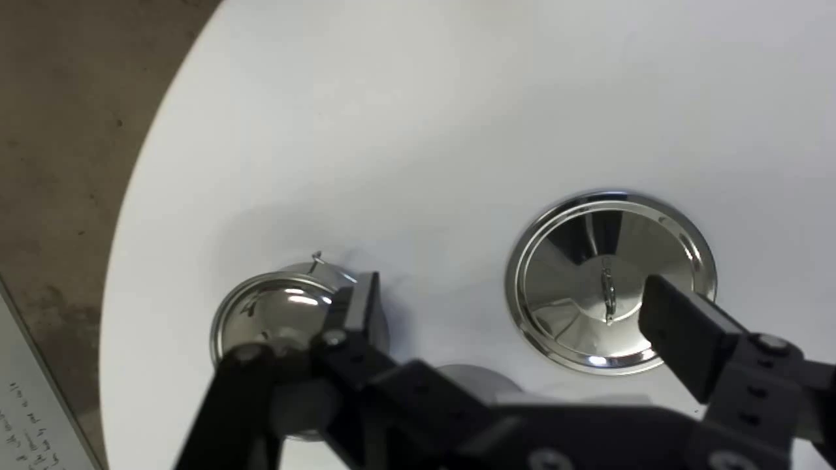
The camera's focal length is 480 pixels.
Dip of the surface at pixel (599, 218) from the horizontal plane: 2°
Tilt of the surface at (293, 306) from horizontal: 7°
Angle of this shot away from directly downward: 20°
